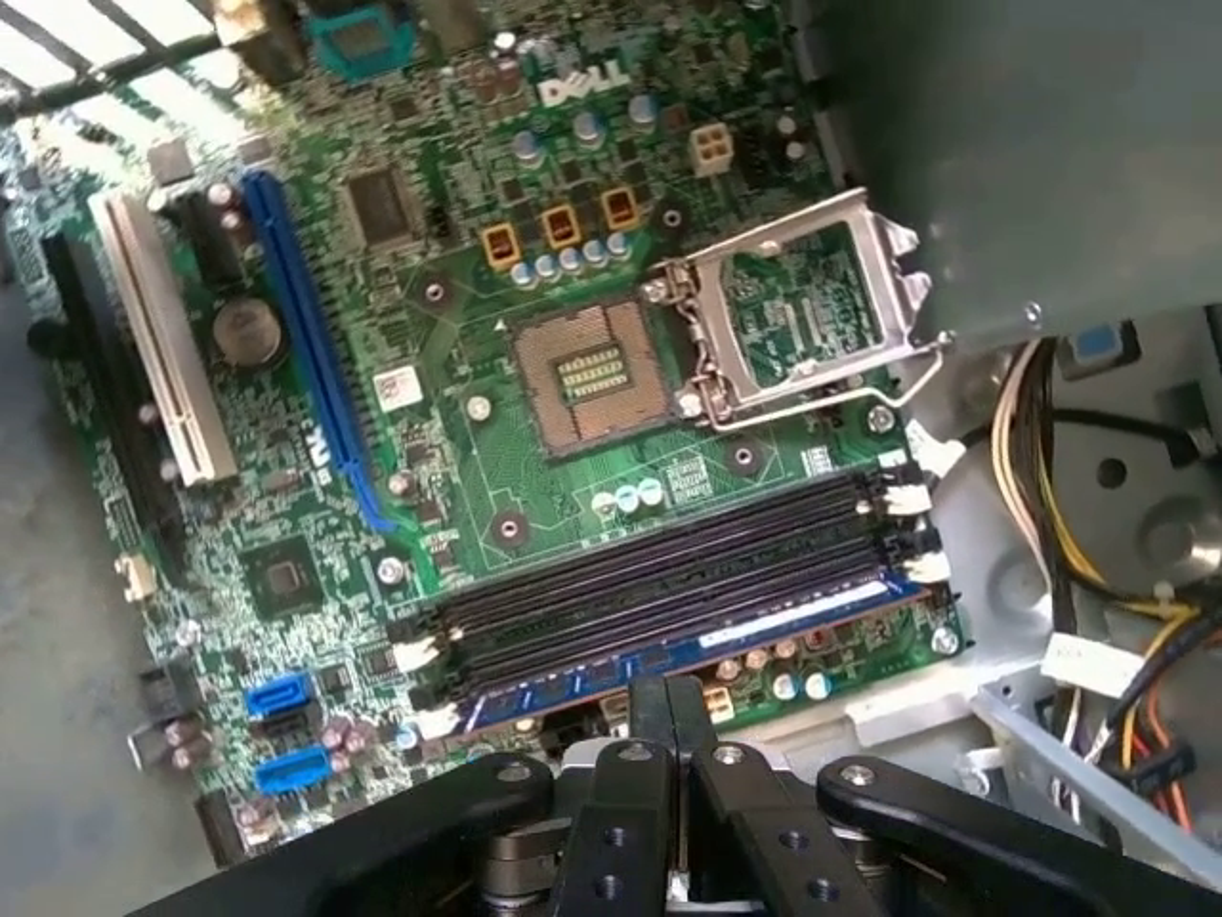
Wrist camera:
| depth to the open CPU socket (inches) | 9.0 |
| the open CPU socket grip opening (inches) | 1.6 |
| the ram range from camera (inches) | 8.3 |
